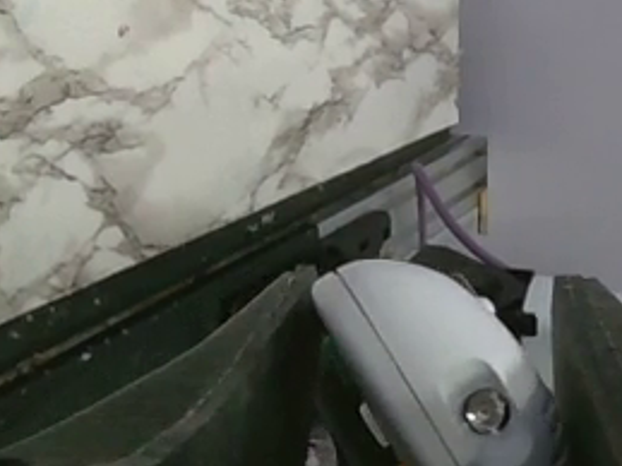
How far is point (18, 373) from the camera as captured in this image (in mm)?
406

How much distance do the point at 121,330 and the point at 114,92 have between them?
109mm

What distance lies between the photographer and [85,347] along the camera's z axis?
43.8 cm

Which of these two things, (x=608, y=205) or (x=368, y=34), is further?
(x=608, y=205)

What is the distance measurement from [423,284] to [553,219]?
0.737m

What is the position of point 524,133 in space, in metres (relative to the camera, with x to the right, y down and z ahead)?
(0.188, -0.088, 0.812)

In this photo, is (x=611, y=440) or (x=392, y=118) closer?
(x=611, y=440)

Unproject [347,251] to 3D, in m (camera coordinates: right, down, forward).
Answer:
(0.025, 0.011, 0.617)

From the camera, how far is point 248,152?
1.735ft

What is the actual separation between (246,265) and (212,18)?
0.137 m

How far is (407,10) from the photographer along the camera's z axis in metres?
0.689

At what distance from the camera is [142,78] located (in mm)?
446

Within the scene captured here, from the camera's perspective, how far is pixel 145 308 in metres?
0.470

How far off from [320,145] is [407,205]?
5.62 inches

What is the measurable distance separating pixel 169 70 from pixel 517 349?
37.1 cm

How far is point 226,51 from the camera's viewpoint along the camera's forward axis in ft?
1.635

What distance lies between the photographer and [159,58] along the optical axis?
45.4 centimetres

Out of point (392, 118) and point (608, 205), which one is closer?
point (392, 118)

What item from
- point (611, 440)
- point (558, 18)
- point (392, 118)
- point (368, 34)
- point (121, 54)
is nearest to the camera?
point (611, 440)

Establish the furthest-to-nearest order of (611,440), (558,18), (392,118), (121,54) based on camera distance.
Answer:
(558,18), (392,118), (121,54), (611,440)

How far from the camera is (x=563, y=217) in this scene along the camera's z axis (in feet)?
2.680

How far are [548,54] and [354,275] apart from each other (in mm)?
711

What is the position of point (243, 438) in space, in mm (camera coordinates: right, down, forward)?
(-6, 18, 87)
